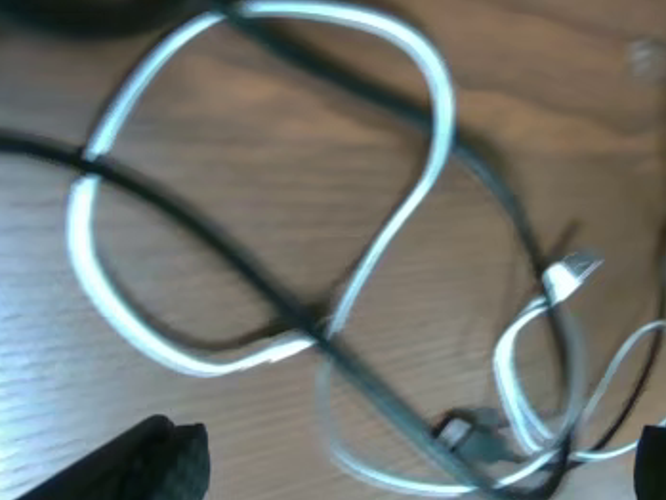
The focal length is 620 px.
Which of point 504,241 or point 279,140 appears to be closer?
point 279,140

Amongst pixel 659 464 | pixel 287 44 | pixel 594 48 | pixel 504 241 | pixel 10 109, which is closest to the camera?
pixel 659 464

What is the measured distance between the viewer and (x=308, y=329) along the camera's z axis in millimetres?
202

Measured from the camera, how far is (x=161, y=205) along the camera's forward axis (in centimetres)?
15.6

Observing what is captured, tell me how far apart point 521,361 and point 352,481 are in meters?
0.097

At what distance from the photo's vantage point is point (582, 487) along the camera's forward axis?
1.386 ft

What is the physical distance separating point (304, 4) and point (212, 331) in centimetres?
9.2

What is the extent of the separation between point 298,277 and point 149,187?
0.054 meters

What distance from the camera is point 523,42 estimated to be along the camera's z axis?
192 millimetres

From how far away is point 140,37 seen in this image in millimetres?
135

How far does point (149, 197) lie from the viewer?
15.3 cm

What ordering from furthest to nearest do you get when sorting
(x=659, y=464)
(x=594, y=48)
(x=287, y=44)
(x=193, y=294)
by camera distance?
(x=594, y=48) → (x=193, y=294) → (x=287, y=44) → (x=659, y=464)

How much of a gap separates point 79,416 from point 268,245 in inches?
2.57

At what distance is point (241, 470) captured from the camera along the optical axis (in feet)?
0.712

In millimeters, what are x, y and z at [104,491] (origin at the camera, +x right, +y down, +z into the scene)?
(-27, 29, 81)

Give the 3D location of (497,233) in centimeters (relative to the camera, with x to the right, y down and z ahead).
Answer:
(6.3, -0.6, 23.1)

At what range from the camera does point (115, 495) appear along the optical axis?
0.083 metres

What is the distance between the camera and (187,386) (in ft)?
0.616

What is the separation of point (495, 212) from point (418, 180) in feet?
0.145

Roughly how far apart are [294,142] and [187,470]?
0.090 metres

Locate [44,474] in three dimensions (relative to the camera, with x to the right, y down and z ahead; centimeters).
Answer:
(-7.4, 5.9, 17.6)

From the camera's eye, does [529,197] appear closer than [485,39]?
No

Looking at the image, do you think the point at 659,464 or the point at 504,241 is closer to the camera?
the point at 659,464
